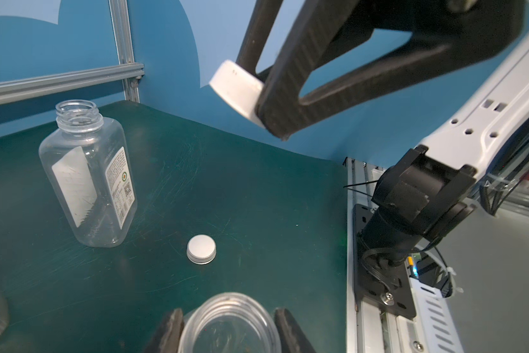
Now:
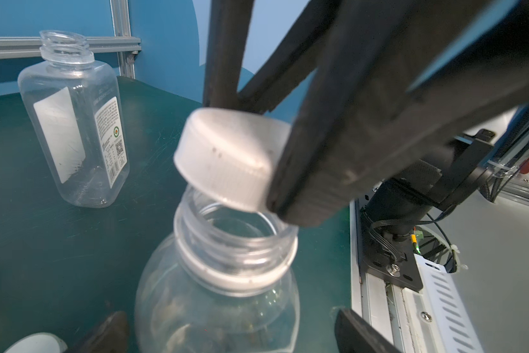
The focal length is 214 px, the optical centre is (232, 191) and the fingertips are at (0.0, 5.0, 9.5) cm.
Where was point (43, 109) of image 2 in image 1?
[61, 172]
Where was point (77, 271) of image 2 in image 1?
[93, 313]
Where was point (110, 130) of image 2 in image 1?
[119, 177]
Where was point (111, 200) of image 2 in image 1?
[122, 238]
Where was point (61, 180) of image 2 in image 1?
[76, 224]
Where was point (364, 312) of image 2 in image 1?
[359, 342]
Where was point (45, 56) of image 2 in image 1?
[61, 126]
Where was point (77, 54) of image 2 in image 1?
[88, 122]
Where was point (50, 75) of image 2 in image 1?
[66, 144]
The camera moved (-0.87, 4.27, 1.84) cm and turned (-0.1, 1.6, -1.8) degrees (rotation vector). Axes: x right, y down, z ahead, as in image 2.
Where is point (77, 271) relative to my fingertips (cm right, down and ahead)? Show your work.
Same point in image 1: (93, 313)
Lens distortion: small, but non-square pixels can throw off triangulation
Estimated depth ~ 19.7 cm
Right of the camera ~ -14.3 cm
Down from the camera ~ 6.8 cm
Offset = (right, down, depth) - fingertips = (-14.3, 6.8, 19.7) - (0.0, 5.0, 9.5) = (-14.3, 1.8, 10.2) cm
Would the fingertips close on that exact spot? no
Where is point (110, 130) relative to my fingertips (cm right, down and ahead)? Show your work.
Same point in image 1: (119, 177)
Lens distortion: small, but non-square pixels can throw off triangulation
Estimated depth ~ 22.3 cm
Right of the camera ~ -12.7 cm
Down from the camera ~ -6.0 cm
Offset = (right, down, depth) - fingertips = (-12.7, -6.0, 22.3) - (0.0, 5.0, 9.5) = (-12.7, -11.0, 12.8) cm
Would the fingertips close on that exact spot? no
